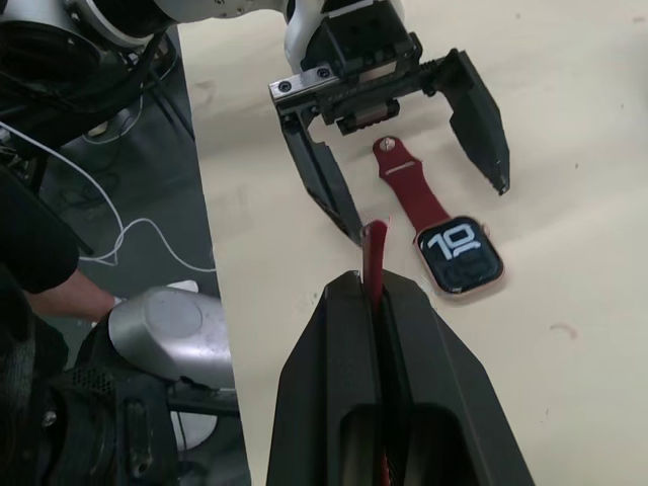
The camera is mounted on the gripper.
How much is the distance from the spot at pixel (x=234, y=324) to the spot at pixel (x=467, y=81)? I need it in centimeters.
Roughly 17.5 cm
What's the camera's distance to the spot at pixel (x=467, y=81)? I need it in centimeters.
Roughly 20.0 cm
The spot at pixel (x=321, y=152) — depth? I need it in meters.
Roughly 0.184 m
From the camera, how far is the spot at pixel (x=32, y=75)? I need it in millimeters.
Roughly 259 mm
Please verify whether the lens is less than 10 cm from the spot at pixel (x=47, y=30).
No
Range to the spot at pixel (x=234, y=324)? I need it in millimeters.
Roughly 213 mm
